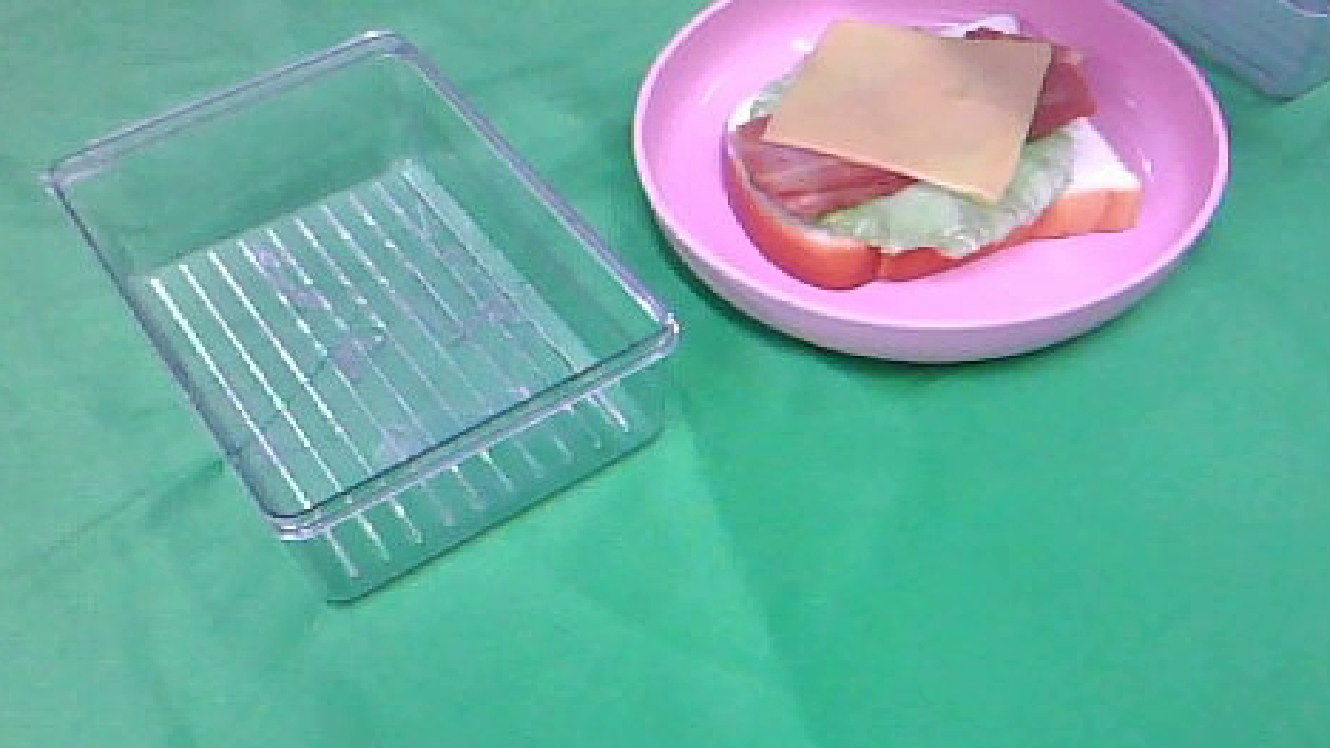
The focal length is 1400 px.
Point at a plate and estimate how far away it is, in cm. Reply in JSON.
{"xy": [1035, 294], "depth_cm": 49.0}
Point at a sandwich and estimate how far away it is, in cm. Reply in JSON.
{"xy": [916, 152], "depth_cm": 49.3}
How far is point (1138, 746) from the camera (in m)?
0.39
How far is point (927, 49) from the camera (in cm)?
52.9
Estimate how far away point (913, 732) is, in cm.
39.6
